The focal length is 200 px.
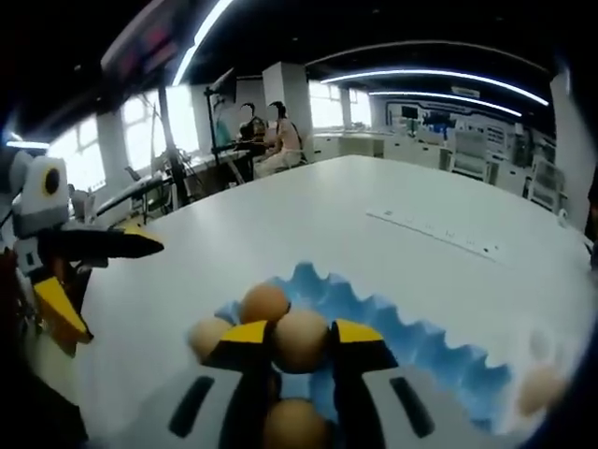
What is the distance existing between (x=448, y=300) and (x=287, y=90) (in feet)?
14.221

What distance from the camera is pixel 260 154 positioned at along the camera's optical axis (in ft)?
7.455

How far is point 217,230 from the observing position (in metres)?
0.362

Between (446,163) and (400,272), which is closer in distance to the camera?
(400,272)

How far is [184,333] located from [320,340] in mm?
153

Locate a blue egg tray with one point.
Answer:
[411, 329]

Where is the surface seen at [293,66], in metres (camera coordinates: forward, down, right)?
(3.123, -3.540, -0.170)

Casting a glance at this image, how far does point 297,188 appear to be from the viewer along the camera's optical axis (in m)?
0.531

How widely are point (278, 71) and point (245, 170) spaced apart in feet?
9.057

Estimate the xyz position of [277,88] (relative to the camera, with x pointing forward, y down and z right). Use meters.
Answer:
(3.282, -2.983, -0.516)

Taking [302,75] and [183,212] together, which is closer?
[183,212]

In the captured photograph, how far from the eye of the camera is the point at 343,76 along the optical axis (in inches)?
158.62

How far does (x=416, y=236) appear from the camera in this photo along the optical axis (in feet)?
0.899

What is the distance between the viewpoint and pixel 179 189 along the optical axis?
2.165 ft

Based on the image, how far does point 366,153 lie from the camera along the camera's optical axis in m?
2.994

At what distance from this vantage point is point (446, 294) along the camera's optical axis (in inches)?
6.64

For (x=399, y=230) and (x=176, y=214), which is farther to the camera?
(x=176, y=214)

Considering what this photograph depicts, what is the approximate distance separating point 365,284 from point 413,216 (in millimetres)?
208
